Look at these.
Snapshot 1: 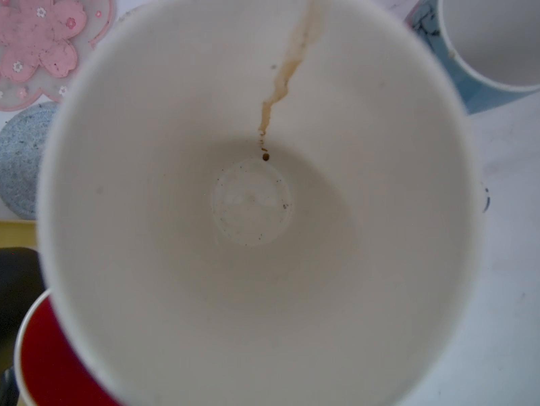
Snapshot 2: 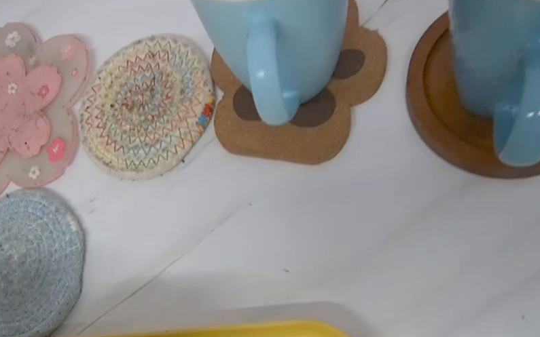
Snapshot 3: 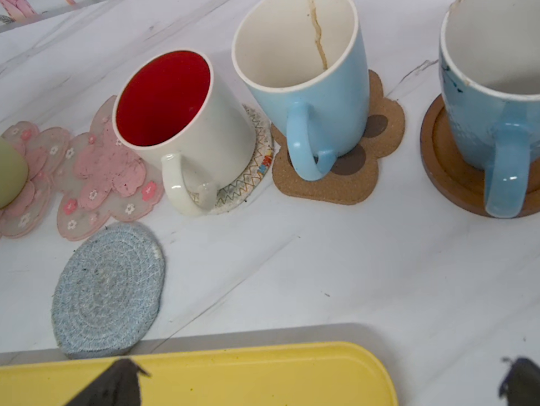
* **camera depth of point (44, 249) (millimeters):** 394
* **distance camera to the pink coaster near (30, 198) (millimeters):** 425
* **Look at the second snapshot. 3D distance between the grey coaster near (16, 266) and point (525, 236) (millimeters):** 318
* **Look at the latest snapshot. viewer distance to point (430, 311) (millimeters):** 241
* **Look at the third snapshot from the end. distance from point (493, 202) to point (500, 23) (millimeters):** 157
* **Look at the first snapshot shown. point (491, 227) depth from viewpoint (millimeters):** 250
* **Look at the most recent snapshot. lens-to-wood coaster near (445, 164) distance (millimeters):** 261
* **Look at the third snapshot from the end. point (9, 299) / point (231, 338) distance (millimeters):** 157
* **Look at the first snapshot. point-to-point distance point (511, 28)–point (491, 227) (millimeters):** 168
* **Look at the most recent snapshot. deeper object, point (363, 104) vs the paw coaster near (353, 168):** paw coaster near (353, 168)
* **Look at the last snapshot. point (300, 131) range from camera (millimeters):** 208
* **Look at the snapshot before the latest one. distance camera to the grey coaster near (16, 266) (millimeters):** 302
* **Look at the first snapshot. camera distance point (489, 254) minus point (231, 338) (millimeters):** 172
